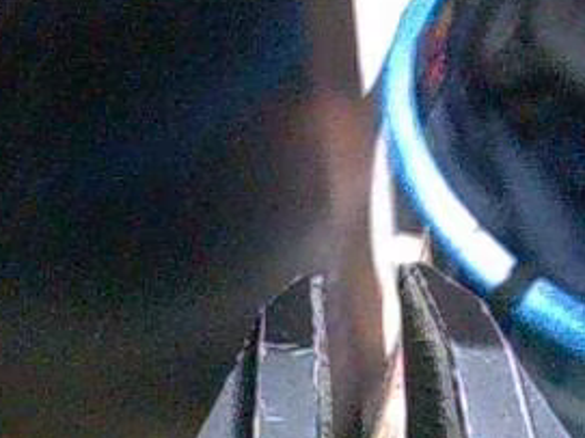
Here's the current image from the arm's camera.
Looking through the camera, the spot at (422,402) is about 8.9 centimetres away.
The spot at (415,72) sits 42.6 centimetres from the camera.
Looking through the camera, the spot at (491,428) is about 7.9 centimetres away.
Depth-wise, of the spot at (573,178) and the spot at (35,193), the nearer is the spot at (35,193).
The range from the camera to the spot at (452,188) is 39.5 centimetres.
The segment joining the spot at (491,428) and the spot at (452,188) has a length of 32.2 centimetres.
